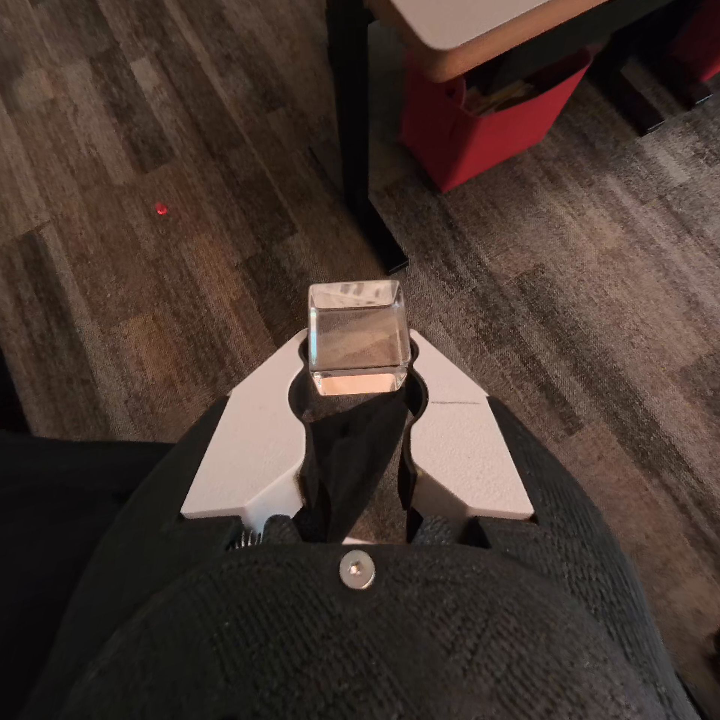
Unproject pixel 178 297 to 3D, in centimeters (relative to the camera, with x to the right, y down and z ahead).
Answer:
(-61.1, -21.1, 101.5)

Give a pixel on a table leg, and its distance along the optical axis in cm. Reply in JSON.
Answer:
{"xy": [358, 136], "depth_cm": 76.9}

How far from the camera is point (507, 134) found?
2.970 ft

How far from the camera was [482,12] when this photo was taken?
30.6 cm

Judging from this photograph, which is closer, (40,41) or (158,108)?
(158,108)

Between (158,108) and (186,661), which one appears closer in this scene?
(186,661)

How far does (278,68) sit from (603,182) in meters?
1.279

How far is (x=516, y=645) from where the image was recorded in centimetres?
4.2

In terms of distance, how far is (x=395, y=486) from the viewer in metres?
0.882

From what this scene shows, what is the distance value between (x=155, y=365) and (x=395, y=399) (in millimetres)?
777

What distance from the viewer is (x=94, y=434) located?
3.081 feet

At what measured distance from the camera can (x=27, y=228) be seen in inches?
42.49

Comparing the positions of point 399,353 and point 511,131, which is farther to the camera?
point 511,131

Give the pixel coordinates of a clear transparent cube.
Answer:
[357, 338]

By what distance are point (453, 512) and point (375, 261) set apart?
1.021 m

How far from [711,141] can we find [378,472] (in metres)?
1.611

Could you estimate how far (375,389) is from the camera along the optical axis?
128 millimetres

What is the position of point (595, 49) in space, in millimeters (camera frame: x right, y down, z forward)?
(869, -1144, 1114)

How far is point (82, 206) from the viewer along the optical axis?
1.090 meters
